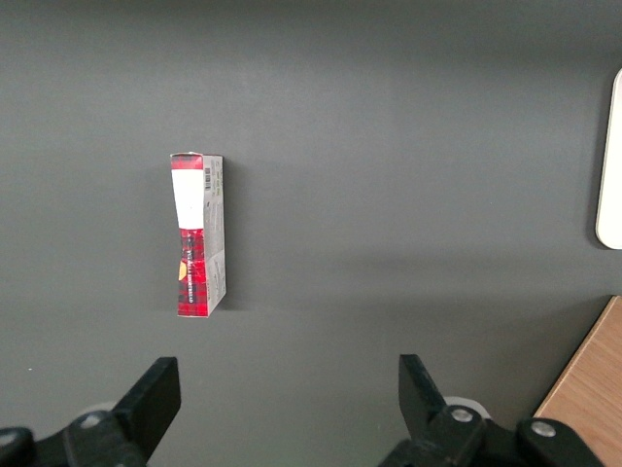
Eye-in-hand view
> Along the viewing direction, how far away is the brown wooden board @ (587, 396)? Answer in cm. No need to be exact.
~52 cm
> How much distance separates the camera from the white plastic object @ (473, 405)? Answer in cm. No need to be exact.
~63 cm
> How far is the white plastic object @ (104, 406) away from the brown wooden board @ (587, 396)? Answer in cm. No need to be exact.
~75 cm
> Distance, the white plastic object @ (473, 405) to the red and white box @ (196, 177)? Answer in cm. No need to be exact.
~56 cm
